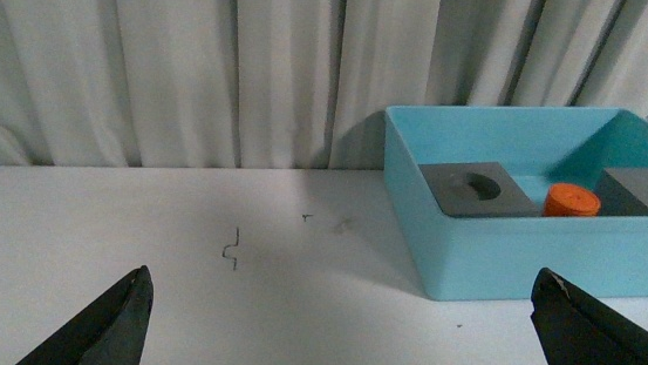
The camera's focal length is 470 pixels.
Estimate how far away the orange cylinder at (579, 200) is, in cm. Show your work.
Actual span ≈ 4.9 cm
Edges: (546, 200), (599, 200)
Span in the image = 599 - 546 = 53 px
Depth = focal length · actual span / span in the image = 470 · 4.9 / 53 = 43.5 cm
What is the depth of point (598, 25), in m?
0.53
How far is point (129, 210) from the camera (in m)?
0.56
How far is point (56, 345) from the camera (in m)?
0.07
